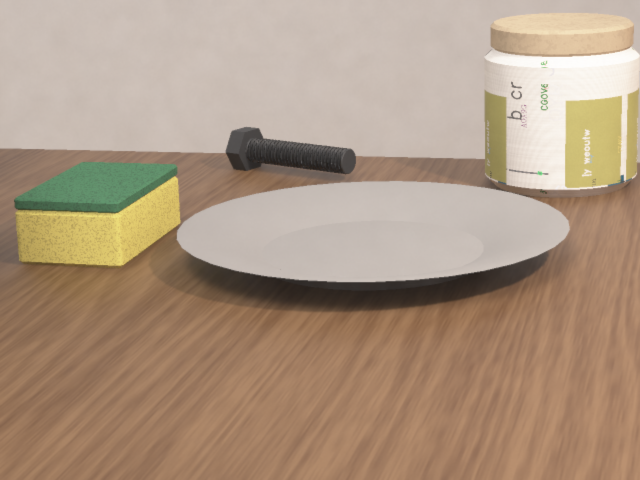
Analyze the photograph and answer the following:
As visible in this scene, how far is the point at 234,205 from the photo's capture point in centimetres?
83.5

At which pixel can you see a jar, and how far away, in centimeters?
(561, 104), 87.1 centimeters

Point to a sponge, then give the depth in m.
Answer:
(97, 214), 0.773 m

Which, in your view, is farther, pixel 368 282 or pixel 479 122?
pixel 479 122

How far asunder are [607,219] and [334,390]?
0.946ft

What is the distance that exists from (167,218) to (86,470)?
12.27 inches

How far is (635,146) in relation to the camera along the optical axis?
90.4 cm

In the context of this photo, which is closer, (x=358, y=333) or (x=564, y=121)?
(x=358, y=333)

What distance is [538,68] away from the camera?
34.25 inches

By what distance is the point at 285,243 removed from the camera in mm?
799

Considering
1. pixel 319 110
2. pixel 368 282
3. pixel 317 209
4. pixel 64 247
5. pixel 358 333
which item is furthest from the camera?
pixel 319 110

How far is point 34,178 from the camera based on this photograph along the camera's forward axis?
983 millimetres

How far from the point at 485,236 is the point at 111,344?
22.0 cm

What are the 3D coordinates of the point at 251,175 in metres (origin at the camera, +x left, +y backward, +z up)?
(0.043, -0.972, 0.040)

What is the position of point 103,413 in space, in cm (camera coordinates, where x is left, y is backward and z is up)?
(8.1, -58.8, -6.5)

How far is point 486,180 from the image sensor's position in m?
0.939

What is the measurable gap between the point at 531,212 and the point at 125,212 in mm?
207

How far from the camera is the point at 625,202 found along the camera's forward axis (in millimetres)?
876

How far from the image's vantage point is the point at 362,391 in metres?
0.602
